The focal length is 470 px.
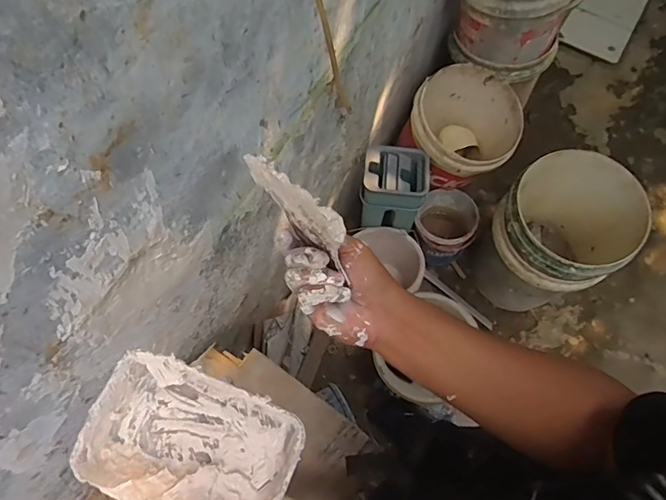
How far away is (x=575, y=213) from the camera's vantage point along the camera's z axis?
54.53 inches

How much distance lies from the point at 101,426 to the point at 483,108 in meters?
1.440

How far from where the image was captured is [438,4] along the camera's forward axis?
1.382m

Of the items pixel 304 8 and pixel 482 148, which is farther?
pixel 482 148

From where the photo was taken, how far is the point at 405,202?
1.325 metres

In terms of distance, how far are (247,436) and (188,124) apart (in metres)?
0.376

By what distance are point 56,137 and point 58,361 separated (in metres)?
0.300

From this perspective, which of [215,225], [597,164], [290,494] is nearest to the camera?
[215,225]

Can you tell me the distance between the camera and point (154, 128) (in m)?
0.526

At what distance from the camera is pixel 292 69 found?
2.467 ft

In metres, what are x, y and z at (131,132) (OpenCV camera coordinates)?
(-0.211, -0.123, 0.492)

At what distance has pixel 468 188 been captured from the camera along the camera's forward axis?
182.3cm

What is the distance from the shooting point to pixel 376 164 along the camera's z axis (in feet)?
4.333

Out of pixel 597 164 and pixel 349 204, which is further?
pixel 349 204

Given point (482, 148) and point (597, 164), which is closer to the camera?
point (597, 164)

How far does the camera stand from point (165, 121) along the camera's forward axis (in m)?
0.539

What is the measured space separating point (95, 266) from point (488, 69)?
4.315 feet

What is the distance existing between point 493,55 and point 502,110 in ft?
0.534

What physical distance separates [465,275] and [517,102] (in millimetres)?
571

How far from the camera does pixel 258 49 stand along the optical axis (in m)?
0.640

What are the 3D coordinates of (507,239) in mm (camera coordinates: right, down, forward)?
(448, -27, 1211)

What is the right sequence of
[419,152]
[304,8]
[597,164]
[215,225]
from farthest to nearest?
1. [419,152]
2. [597,164]
3. [215,225]
4. [304,8]

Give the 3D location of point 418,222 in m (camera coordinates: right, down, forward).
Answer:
(0.260, -0.083, 1.439)
